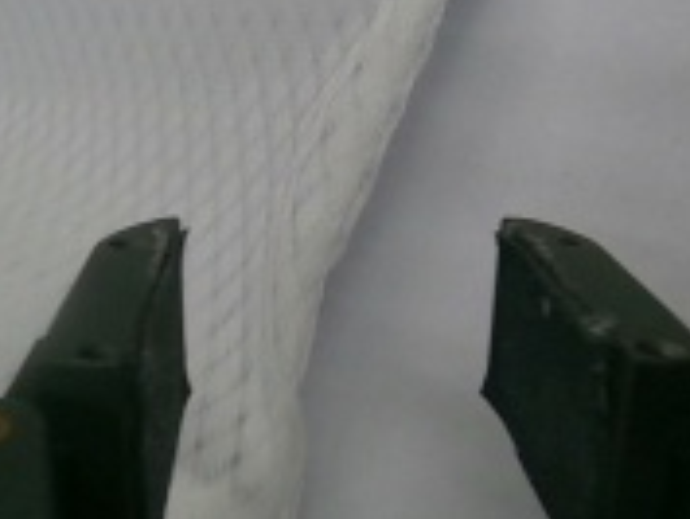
Along the camera's viewing axis, point column 426, row 517 is 4.8 inches out.
Measured in 3D, the distance from point column 426, row 517 to point column 465, row 318 is 1.3 inches.
The estimated distance from point column 243, row 64 to point column 321, row 360 is 2.9 inches.
The nearer to the camera, of point column 617, row 306 and point column 633, row 197, is point column 617, row 306.
Subtracting the depth of point column 321, row 360 from that of point column 243, row 64 gives 1.7 inches.
The segment joining point column 617, row 306 and point column 633, row 197 has a length of 2.6 inches.
